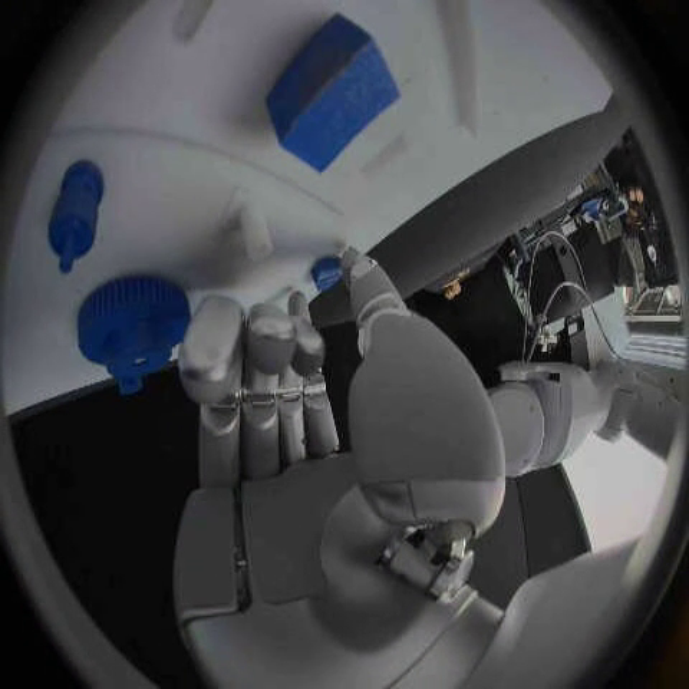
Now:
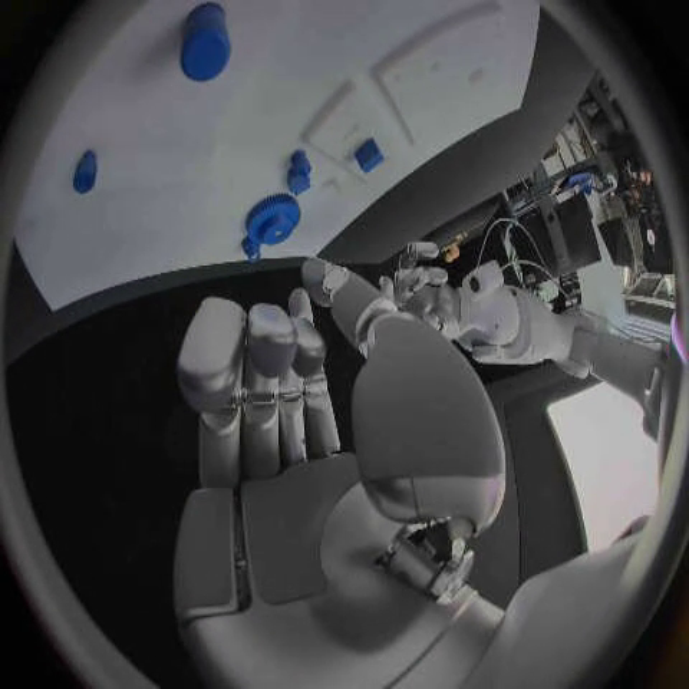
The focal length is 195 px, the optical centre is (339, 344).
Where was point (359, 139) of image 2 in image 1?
[277, 37]
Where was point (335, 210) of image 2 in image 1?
[284, 275]
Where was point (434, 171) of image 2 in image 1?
[470, 197]
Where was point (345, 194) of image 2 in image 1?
[296, 244]
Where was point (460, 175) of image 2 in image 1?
[497, 207]
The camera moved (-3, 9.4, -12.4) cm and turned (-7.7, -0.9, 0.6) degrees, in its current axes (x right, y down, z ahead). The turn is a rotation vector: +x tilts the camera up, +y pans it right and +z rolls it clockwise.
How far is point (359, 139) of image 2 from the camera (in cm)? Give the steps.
In image 1: (277, 37)
Lens distortion: too large to triangulate
Depth ≈ 13.5 cm
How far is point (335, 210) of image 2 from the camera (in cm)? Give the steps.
In image 1: (284, 275)
Lens distortion: too large to triangulate
Depth ≈ 24.4 cm
